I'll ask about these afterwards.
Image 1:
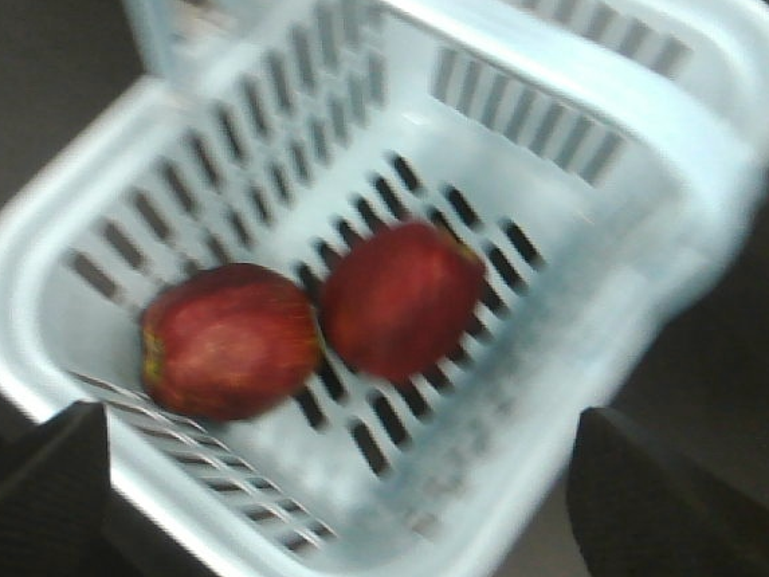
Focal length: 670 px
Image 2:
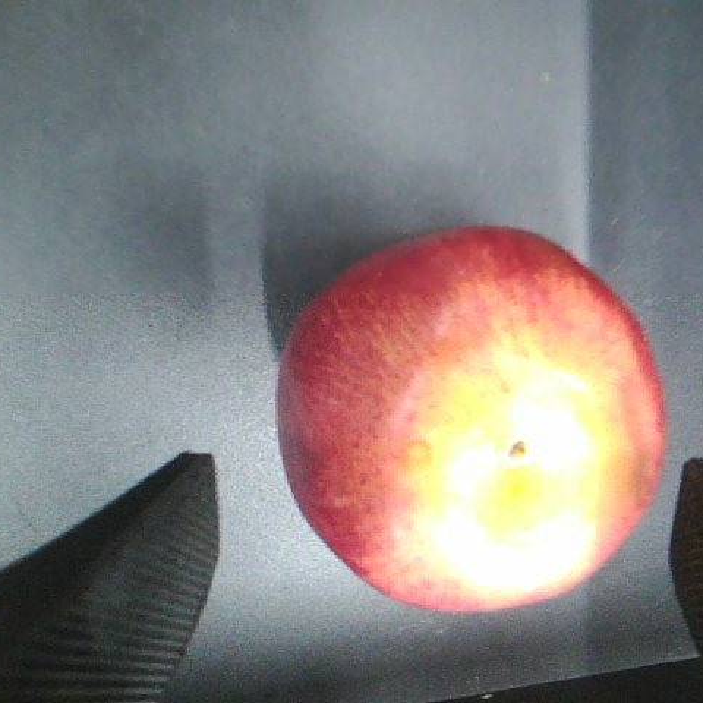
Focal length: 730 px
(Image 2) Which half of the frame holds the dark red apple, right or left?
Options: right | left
right
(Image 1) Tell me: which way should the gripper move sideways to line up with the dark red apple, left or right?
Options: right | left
left
